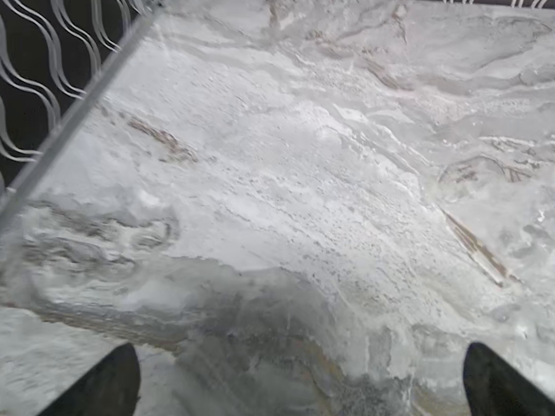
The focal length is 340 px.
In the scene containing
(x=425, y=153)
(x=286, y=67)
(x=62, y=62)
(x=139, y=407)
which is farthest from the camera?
(x=62, y=62)

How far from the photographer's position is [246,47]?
323 mm

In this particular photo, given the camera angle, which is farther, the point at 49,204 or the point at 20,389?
the point at 49,204

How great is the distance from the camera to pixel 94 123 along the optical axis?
0.905ft

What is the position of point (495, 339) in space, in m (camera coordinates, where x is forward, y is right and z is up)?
(0.171, 0.114, -0.063)

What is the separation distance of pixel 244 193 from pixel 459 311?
14.5 centimetres

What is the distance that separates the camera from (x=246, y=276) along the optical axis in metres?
0.199

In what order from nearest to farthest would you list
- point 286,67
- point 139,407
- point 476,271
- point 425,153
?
point 139,407 < point 476,271 < point 425,153 < point 286,67

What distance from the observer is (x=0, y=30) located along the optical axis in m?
0.274

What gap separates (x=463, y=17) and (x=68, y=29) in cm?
40.6

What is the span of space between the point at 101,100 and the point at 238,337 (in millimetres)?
223

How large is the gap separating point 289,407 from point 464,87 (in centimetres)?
26.7

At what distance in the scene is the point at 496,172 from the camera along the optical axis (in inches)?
8.88

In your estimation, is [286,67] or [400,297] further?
[286,67]

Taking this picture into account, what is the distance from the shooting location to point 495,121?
251mm

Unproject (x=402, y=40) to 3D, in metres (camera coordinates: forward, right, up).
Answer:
(0.317, 0.127, 0.158)

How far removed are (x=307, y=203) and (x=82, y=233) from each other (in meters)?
0.141

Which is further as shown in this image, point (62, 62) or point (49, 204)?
point (62, 62)

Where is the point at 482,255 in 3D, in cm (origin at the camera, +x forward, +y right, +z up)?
(19.4, 12.4, -2.6)

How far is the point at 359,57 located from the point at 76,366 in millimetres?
299

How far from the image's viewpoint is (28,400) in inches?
6.91

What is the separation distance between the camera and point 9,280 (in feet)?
0.685

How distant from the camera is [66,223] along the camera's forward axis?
0.744 feet
